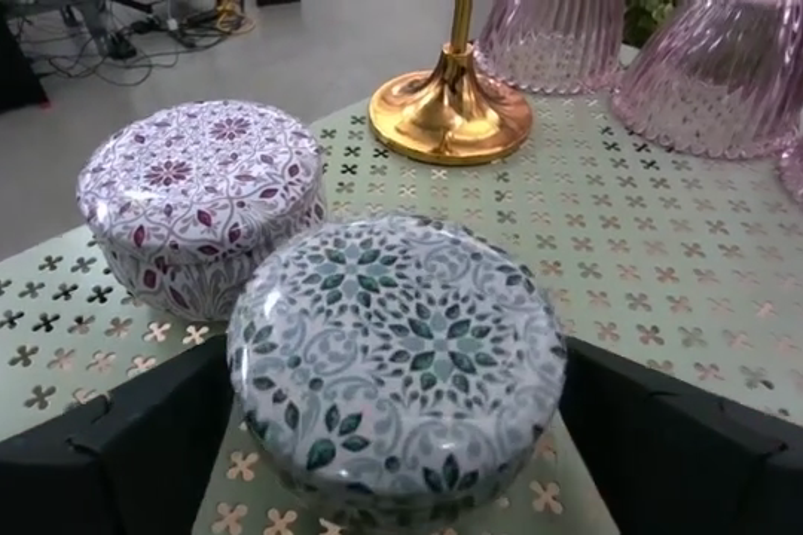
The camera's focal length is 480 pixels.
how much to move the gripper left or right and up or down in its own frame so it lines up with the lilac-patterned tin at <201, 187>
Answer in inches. 1.8 left / 1.4 up
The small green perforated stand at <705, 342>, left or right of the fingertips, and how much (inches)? 3.6 right
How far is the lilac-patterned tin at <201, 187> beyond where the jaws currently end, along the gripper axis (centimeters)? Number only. 1.6
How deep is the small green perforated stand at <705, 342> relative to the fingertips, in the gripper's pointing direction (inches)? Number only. 1.1
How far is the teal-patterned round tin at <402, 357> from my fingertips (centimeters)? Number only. 3.1
